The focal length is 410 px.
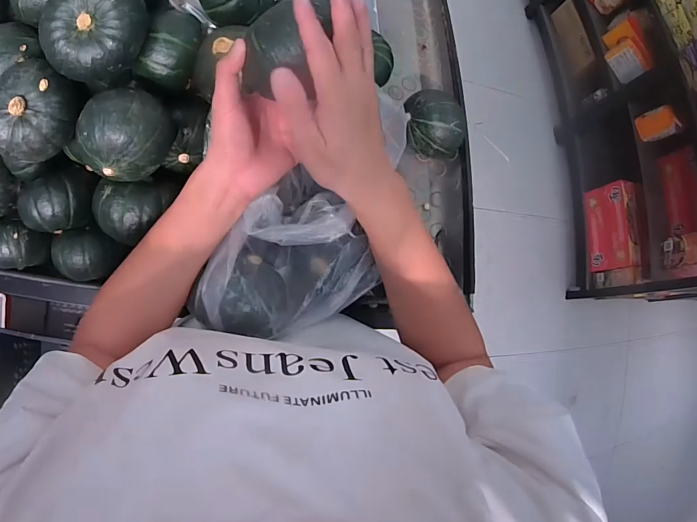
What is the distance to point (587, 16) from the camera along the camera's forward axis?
1.482 metres

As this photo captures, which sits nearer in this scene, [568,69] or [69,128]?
[69,128]

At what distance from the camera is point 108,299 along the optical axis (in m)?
0.304

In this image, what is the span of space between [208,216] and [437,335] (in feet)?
0.719

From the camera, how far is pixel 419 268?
1.096 feet

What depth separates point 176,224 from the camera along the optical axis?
31.2 cm

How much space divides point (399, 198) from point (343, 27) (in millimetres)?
133

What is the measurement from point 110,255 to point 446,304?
33.3 centimetres

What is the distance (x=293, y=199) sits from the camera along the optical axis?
1.270 feet

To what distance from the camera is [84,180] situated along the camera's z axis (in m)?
0.342

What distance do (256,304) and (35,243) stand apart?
0.897ft

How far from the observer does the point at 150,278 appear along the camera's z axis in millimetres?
311

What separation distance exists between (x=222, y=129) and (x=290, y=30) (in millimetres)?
94

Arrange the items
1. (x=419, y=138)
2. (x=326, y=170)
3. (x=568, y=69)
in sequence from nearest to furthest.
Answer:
(x=326, y=170) < (x=419, y=138) < (x=568, y=69)

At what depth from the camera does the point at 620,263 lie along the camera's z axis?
1.463 meters

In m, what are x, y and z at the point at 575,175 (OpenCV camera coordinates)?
(1.102, -0.374, 1.724)

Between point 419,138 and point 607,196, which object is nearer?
point 419,138

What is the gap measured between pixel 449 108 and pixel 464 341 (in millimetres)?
301

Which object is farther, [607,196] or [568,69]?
[568,69]

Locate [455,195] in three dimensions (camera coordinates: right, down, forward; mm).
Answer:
(148, -86, 545)

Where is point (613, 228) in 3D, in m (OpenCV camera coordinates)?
(1.132, -0.108, 1.470)

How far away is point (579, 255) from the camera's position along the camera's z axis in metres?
1.750

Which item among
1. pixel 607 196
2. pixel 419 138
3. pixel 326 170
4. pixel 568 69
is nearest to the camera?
pixel 326 170
